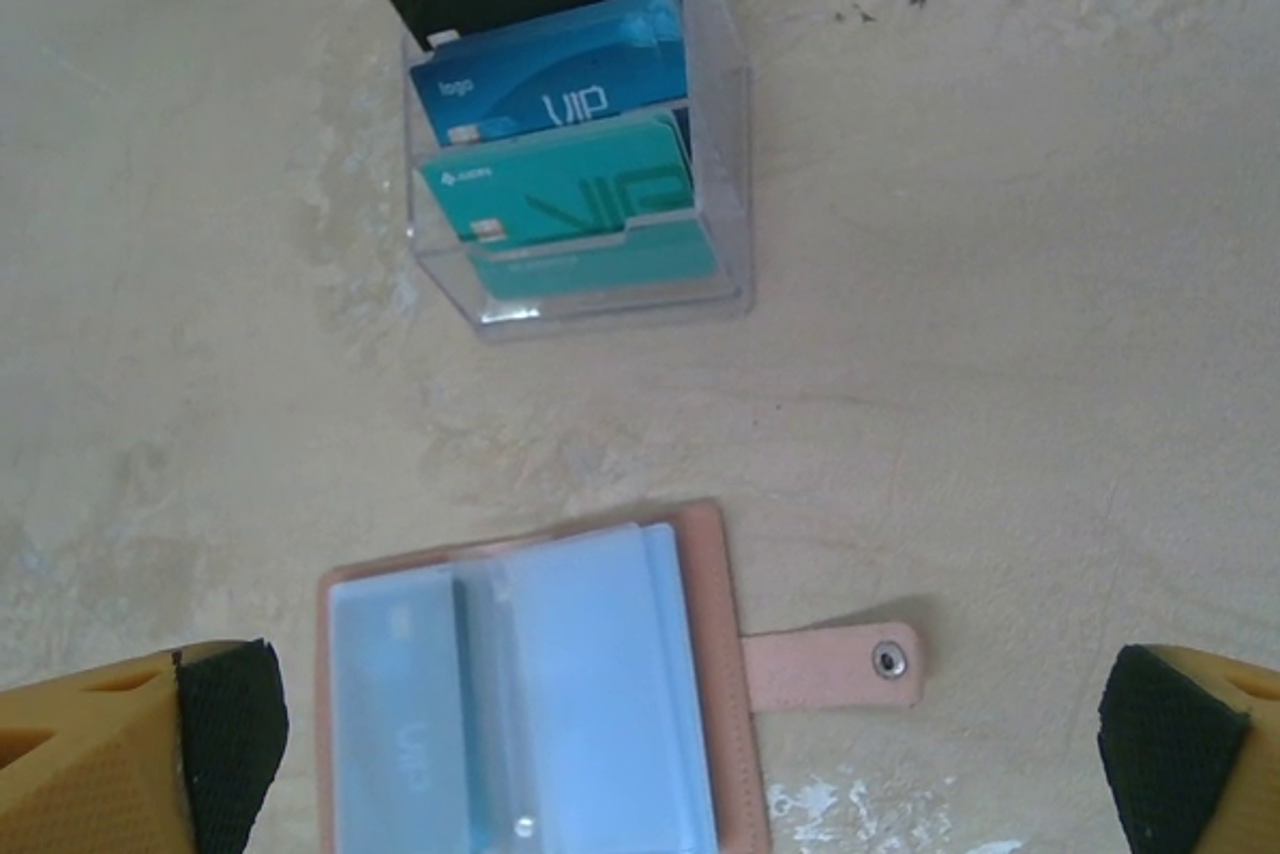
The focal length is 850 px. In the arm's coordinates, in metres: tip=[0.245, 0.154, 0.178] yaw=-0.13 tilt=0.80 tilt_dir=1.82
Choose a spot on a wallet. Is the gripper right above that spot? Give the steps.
Wallet: pixel (541, 700)
Going straight down, the gripper lands at: (892, 638)
Offset right in the image ≈ -0.111 m
Offset up in the image ≈ -0.021 m
Image right, in the arm's axes = (cos(yaw), sin(yaw)) = (cos(-0.13), sin(-0.13)) = (0.992, -0.130)
Image up, in the arm's axes = (-sin(yaw), cos(yaw)) = (0.130, 0.992)
Move = offset right × image right + offset up × image up = -0.111 × (0.992, -0.130) + (-0.021) × (0.130, 0.992) = (-0.113, -0.006) m
Goal = tip + move = (0.245, 0.154) + (-0.113, -0.006) = (0.132, 0.148) m
Length of the move = √((-0.113)² + (-0.006)²) = 0.113 m
Lined up (within 0.02 m)? 0.113 ≥ 0.02, so no
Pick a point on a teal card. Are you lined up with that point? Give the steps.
Teal card: pixel (603, 185)
Going straight down, the gripper lands at: (892, 638)
Offset right in the image ≈ -0.075 m
Offset up in the image ≈ 0.136 m
Image right, in the arm's axes = (cos(yaw), sin(yaw)) = (cos(-0.13), sin(-0.13)) = (0.992, -0.130)
Image up, in the arm's axes = (-sin(yaw), cos(yaw)) = (0.130, 0.992)
Move = offset right × image right + offset up × image up = -0.075 × (0.992, -0.130) + 0.136 × (0.130, 0.992) = (-0.057, 0.145) m
Goal = tip + move = (0.245, 0.154) + (-0.057, 0.145) = (0.188, 0.299) m
Length of the move = √((-0.057)² + 0.145²) = 0.156 m
Lined up (within 0.02 m)? 0.156 ≥ 0.02, so no
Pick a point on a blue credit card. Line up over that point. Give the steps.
Blue credit card: pixel (603, 61)
Going straight down, the gripper lands at: (892, 638)
Offset right in the image ≈ -0.069 m
Offset up in the image ≈ 0.170 m
Image right, in the arm's axes = (cos(yaw), sin(yaw)) = (cos(-0.13), sin(-0.13)) = (0.992, -0.130)
Image up, in the arm's axes = (-sin(yaw), cos(yaw)) = (0.130, 0.992)
Move = offset right × image right + offset up × image up = -0.069 × (0.992, -0.130) + 0.170 × (0.130, 0.992) = (-0.046, 0.178) m
Goal = tip + move = (0.245, 0.154) + (-0.046, 0.178) = (0.199, 0.332) m
Length of the move = √((-0.046)² + 0.178²) = 0.184 m
Already lined up (within 0.02 m)? 0.184 ≥ 0.02, so no
